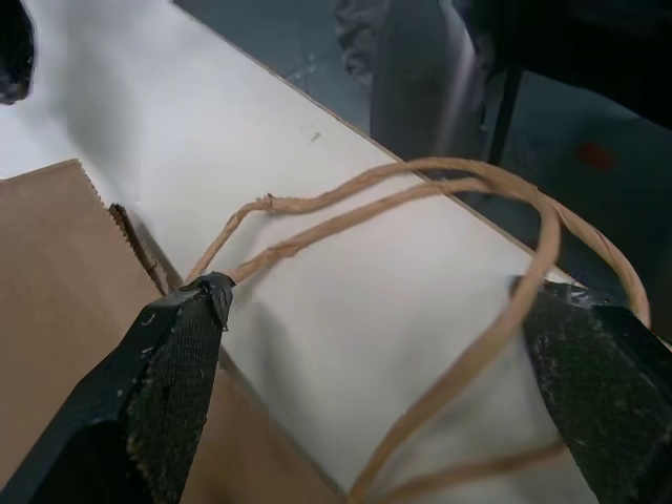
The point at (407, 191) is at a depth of 12.9 centimetres.
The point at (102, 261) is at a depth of 13.2 centimetres.
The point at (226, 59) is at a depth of 18.8 centimetres.
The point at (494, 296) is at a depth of 10.9 centimetres.
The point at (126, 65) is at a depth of 21.6 centimetres.
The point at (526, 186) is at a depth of 11.0 centimetres.
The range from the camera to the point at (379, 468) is 10.5 centimetres.
